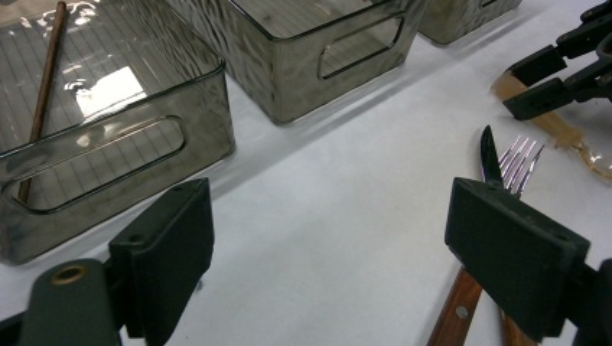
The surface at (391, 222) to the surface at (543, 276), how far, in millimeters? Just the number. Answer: 142
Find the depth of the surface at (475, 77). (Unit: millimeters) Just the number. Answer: 295
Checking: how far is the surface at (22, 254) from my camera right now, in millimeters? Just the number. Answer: 170
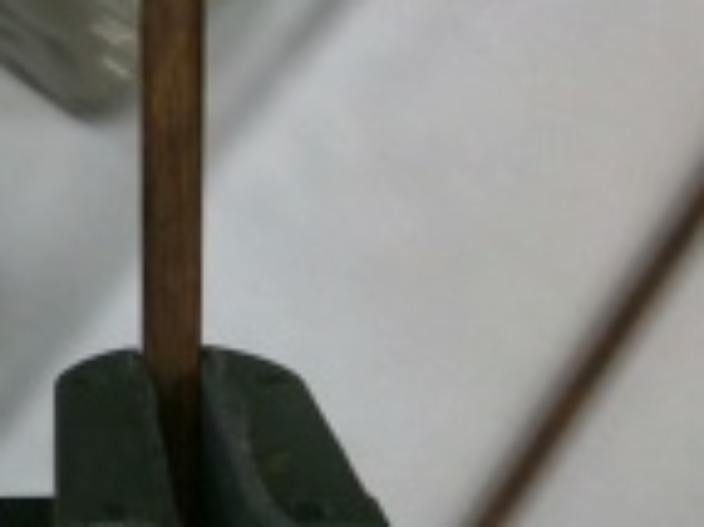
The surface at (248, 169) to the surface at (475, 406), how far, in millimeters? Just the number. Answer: 67
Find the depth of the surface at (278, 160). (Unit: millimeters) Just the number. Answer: 231
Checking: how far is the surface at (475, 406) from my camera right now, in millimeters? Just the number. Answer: 218
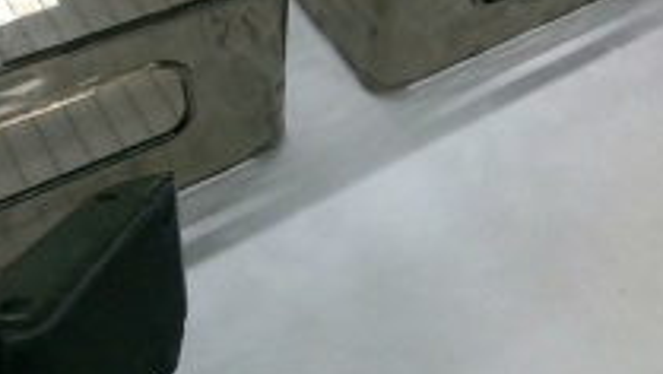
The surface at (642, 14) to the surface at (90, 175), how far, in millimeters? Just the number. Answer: 229
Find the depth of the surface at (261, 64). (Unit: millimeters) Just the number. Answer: 195
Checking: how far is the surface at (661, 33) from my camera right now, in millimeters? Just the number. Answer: 276
